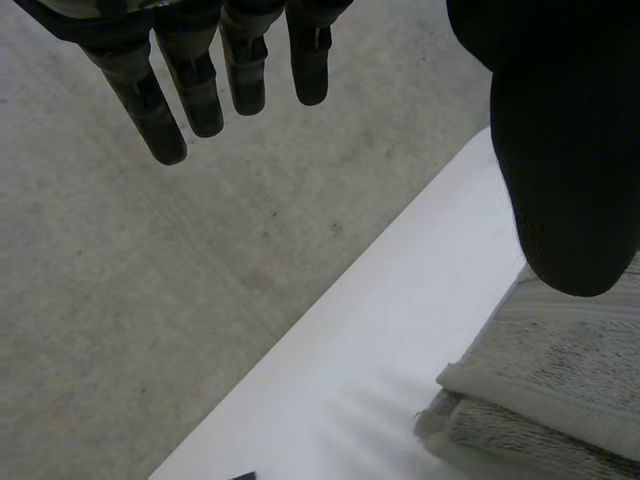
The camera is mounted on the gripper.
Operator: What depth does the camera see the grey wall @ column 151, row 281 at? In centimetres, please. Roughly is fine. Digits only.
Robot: 61
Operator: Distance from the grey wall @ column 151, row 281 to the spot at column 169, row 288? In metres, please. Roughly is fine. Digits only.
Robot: 0.03
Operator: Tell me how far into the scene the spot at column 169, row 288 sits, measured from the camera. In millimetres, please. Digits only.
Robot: 624
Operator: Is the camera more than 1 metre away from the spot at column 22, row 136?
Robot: no
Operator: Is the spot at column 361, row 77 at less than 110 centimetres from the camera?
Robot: yes
